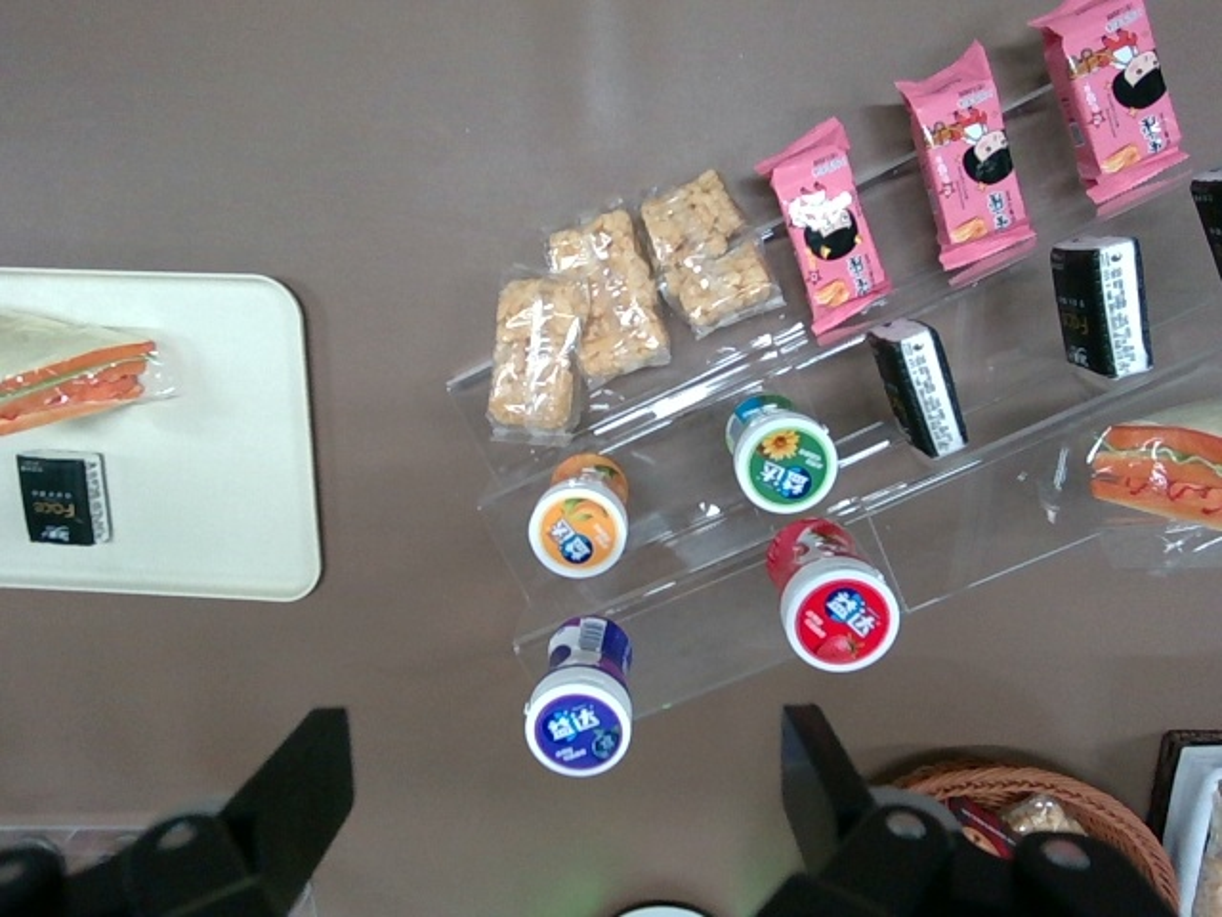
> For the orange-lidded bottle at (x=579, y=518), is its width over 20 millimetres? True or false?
True
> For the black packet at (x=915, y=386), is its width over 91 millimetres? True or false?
False
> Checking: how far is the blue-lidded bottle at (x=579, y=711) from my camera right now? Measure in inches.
~14.6 inches
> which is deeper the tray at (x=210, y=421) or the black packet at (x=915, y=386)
The tray
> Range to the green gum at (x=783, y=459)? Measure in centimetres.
~39.8 centimetres
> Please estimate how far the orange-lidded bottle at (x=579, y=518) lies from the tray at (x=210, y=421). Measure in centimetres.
~35.7 centimetres
